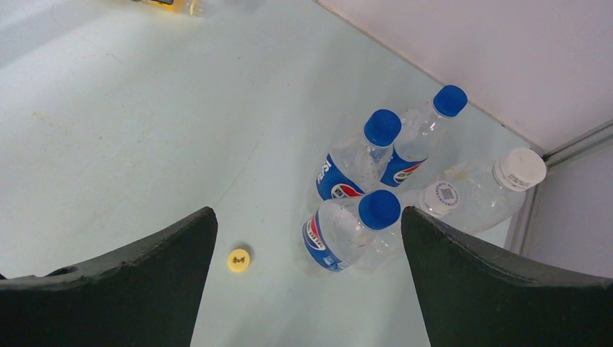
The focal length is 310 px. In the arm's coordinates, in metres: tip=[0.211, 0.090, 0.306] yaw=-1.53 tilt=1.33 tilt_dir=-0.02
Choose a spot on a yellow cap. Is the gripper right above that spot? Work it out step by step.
Yellow cap: pixel (239, 259)
Where the gripper would land: (258, 281)
Error right in the picture: about -0.027 m
Error up in the picture: about 0.025 m
Picture right, in the arm's axes = (cos(yaw), sin(yaw)) = (cos(-1.53), sin(-1.53)) = (0.041, -0.999)
Picture up, in the arm's axes = (-sin(yaw), cos(yaw)) = (0.999, 0.041)
Move = error right * picture right + error up * picture up = -0.027 * (0.041, -0.999) + 0.025 * (0.999, 0.041) = (0.024, 0.028) m
Goal = tip + move = (0.211, 0.090) + (0.024, 0.028) = (0.235, 0.118) m
Distance to move = sqrt(0.024^2 + 0.028^2) = 0.037 m
Lined up (within 0.02 m)? 0.037 >= 0.02, so no
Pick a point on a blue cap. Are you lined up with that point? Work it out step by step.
Blue cap: pixel (379, 205)
Where the gripper would land: (258, 281)
Error right in the picture: about 0.067 m
Error up in the picture: about 0.027 m
Picture right, in the arm's axes = (cos(yaw), sin(yaw)) = (cos(-1.53), sin(-1.53)) = (0.041, -0.999)
Picture up, in the arm's axes = (-sin(yaw), cos(yaw)) = (0.999, 0.041)
Move = error right * picture right + error up * picture up = 0.067 * (0.041, -0.999) + 0.027 * (0.999, 0.041) = (0.030, -0.066) m
Goal = tip + move = (0.211, 0.090) + (0.030, -0.066) = (0.241, 0.024) m
Distance to move = sqrt(0.030^2 + (-0.066)^2) = 0.072 m
Lined up (within 0.02 m)? 0.072 >= 0.02, so no
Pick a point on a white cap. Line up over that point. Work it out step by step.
White cap: pixel (520, 169)
Where the gripper would land: (258, 281)
Error right in the picture: about 0.224 m
Error up in the picture: about 0.080 m
Picture right, in the arm's axes = (cos(yaw), sin(yaw)) = (cos(-1.53), sin(-1.53)) = (0.041, -0.999)
Picture up, in the arm's axes = (-sin(yaw), cos(yaw)) = (0.999, 0.041)
Move = error right * picture right + error up * picture up = 0.224 * (0.041, -0.999) + 0.080 * (0.999, 0.041) = (0.089, -0.220) m
Goal = tip + move = (0.211, 0.090) + (0.089, -0.220) = (0.300, -0.130) m
Distance to move = sqrt(0.089^2 + (-0.220)^2) = 0.237 m
Lined up already (within 0.02 m)? 0.237 >= 0.02, so no
